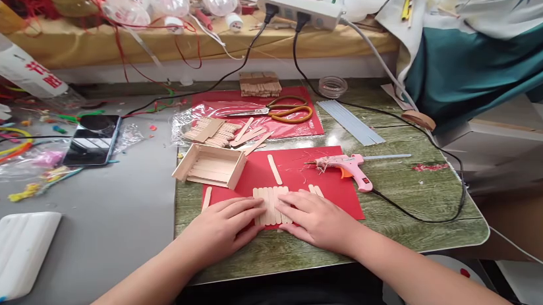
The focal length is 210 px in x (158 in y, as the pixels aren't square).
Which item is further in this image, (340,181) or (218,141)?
(218,141)

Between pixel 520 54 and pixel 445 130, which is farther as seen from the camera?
pixel 445 130

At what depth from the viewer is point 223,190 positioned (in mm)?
409

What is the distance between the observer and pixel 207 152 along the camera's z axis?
17.13 inches

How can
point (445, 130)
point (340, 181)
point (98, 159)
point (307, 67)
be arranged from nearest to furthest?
1. point (340, 181)
2. point (98, 159)
3. point (307, 67)
4. point (445, 130)

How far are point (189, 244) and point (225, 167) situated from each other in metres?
0.18

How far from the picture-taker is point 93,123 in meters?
0.63

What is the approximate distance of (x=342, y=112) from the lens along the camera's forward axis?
0.53m

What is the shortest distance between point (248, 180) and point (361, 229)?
0.769 ft

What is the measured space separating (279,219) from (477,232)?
1.262 feet

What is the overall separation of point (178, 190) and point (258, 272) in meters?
0.24

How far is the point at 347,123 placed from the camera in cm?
50.1

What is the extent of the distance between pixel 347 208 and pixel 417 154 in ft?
0.81

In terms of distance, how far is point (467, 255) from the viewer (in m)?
0.89

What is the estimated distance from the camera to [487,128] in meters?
0.56

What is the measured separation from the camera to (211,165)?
0.42 metres

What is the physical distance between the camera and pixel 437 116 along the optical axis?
63.8 cm

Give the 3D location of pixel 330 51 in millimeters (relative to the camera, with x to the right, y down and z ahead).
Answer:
(133, -295, 469)

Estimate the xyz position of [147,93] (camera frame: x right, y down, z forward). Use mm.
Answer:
(-306, -193, 572)

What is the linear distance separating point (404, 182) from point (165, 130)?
1.765 feet

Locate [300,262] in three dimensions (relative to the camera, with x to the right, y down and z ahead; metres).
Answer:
(0.049, 0.245, 0.330)

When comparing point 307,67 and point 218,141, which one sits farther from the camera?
point 307,67

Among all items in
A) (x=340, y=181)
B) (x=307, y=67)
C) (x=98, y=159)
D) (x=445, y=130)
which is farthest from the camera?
(x=445, y=130)
